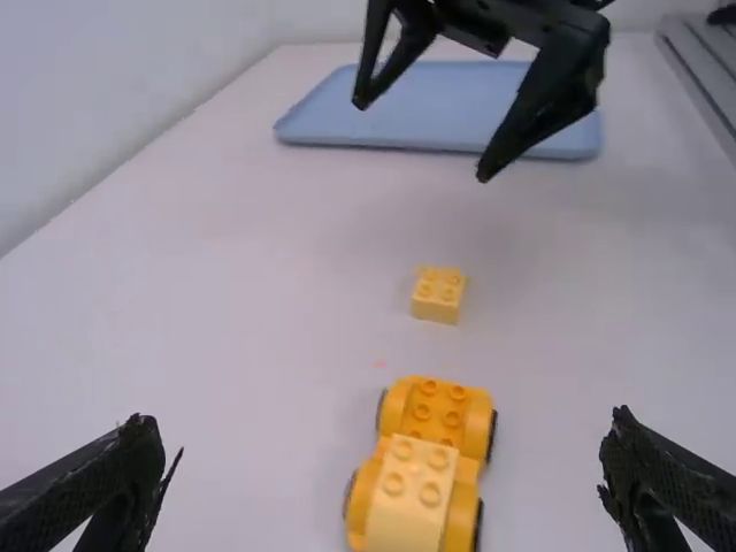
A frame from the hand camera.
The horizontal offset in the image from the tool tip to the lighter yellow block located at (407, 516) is 0.012 meters right.
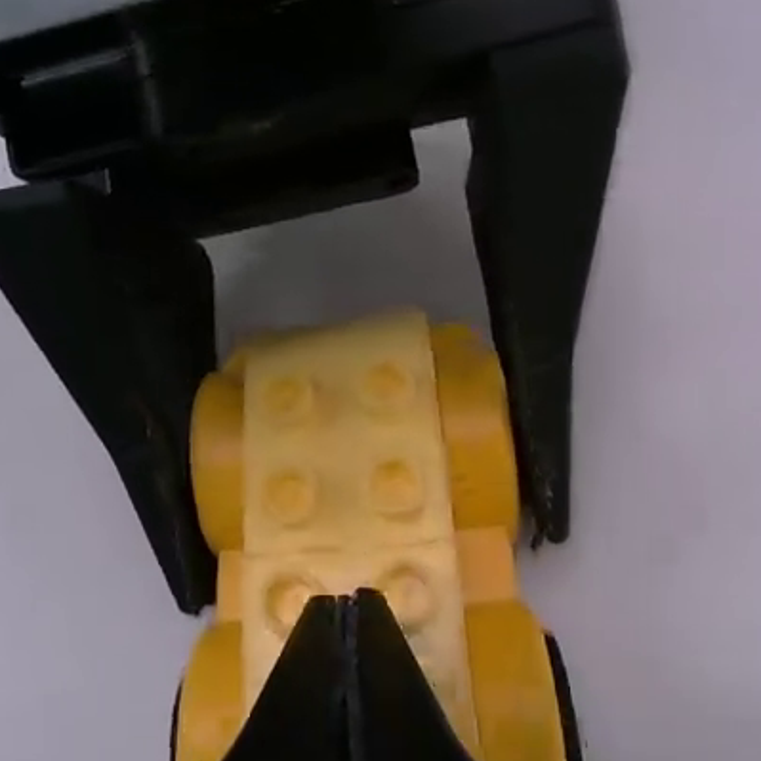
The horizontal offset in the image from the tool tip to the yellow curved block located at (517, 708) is 0.023 meters right.
